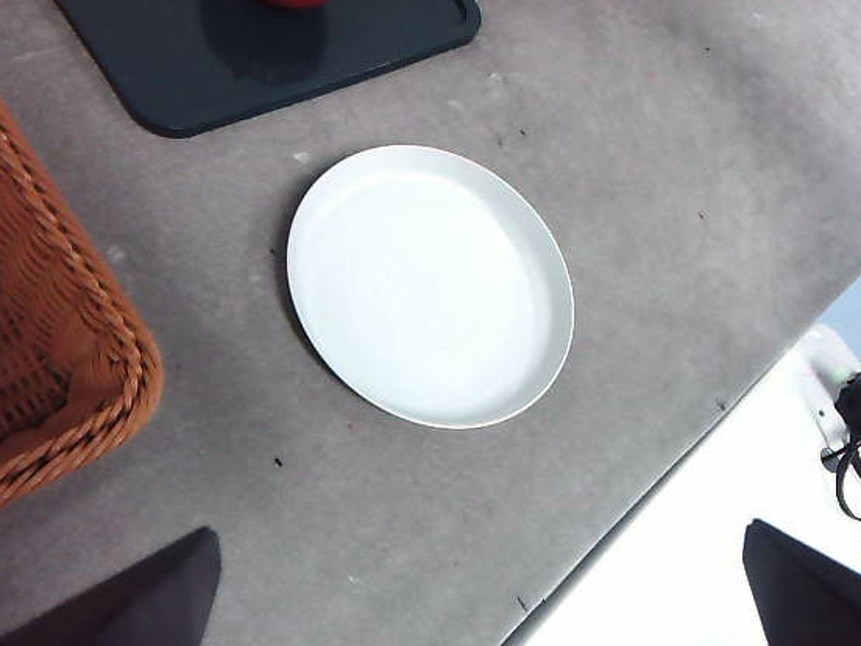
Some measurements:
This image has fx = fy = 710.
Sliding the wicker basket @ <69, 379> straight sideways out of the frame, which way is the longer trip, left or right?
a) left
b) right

b) right

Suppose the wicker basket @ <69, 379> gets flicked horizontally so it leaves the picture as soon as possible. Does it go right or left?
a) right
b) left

b) left

